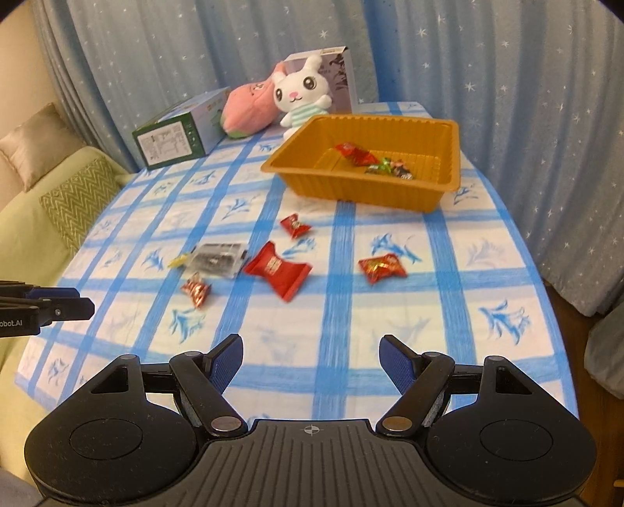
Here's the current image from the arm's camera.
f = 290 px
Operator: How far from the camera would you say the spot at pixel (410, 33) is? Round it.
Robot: 57 centimetres
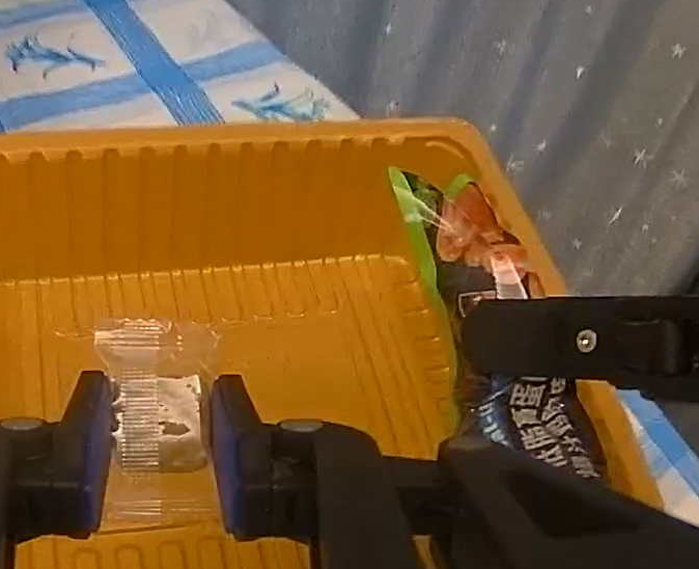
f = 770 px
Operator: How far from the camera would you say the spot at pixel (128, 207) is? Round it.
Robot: 32 centimetres
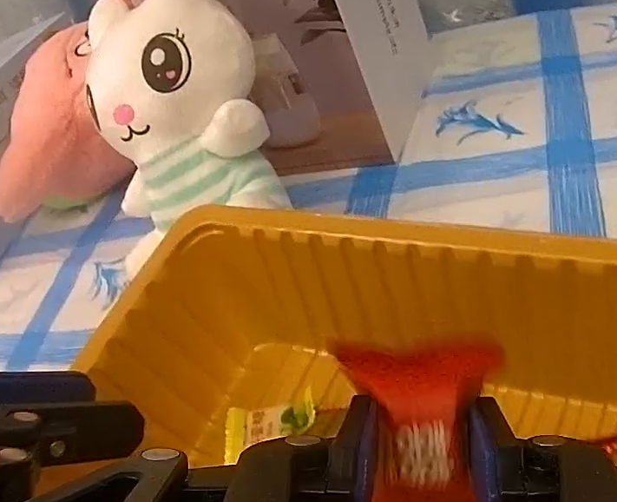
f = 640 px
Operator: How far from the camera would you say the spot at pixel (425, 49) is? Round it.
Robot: 47 centimetres
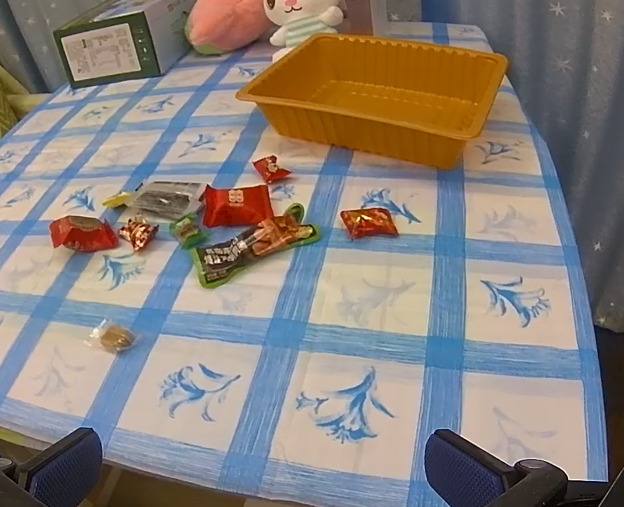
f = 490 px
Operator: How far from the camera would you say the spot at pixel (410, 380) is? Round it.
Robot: 33 centimetres
